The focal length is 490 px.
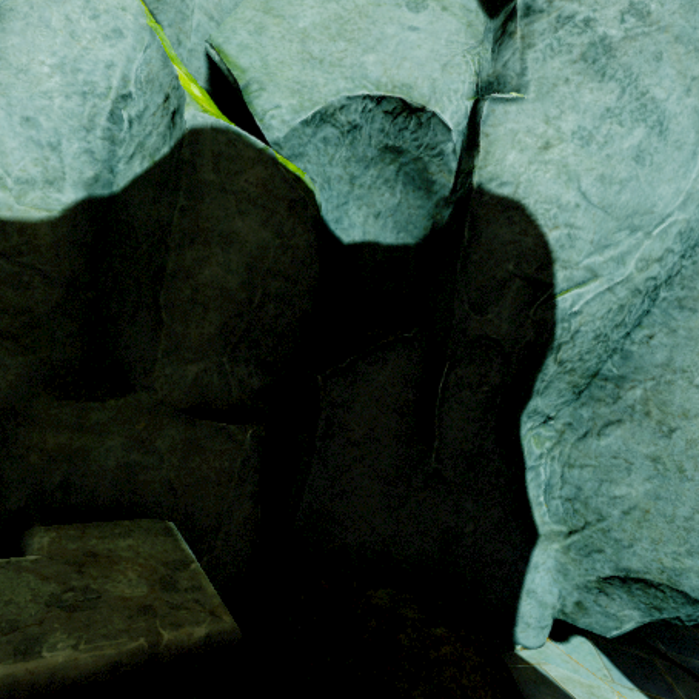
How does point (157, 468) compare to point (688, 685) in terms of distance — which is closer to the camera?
point (157, 468)

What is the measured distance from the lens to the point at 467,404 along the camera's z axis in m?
3.32

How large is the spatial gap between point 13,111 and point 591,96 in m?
3.44

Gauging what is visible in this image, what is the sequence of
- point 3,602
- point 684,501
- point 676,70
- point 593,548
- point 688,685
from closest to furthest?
point 3,602, point 676,70, point 684,501, point 593,548, point 688,685

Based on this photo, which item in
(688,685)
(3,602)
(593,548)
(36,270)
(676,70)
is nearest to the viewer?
(3,602)

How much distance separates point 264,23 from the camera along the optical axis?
3.17 m

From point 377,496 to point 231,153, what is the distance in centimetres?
242

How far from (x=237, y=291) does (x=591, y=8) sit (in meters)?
2.80

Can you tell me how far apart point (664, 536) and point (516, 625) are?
3.97ft

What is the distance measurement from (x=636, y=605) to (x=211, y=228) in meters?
3.74

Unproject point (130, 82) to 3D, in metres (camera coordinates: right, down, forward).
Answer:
(-1.34, -1.64, 2.86)

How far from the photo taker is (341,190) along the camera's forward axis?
3470 mm

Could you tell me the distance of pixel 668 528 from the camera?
3.36 meters

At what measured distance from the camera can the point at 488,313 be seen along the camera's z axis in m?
3.10

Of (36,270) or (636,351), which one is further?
(636,351)

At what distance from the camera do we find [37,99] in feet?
8.75

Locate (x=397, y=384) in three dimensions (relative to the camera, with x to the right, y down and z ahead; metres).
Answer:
(0.33, 0.22, 3.42)

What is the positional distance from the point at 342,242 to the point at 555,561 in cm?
277

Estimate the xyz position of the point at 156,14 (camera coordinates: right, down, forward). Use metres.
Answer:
(-1.27, -2.20, 3.02)

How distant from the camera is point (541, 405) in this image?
3601 mm

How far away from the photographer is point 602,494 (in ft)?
11.7

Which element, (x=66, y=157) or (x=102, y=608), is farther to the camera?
(x=66, y=157)

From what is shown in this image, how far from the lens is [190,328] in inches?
112
